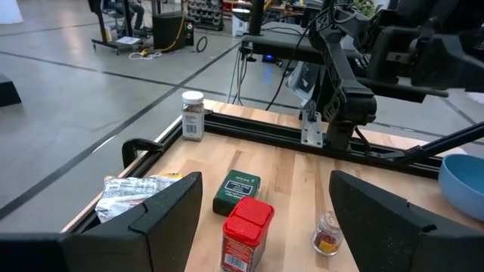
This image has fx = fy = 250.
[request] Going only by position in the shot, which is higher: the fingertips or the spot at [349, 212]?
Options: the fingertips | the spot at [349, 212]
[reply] the fingertips
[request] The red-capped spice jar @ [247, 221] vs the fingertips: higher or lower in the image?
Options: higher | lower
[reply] lower
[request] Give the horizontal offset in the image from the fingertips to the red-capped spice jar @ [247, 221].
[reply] left 0.7cm
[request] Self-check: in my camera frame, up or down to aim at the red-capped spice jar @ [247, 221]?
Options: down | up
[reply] down
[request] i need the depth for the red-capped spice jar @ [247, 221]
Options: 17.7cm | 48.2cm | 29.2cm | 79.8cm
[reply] 29.2cm
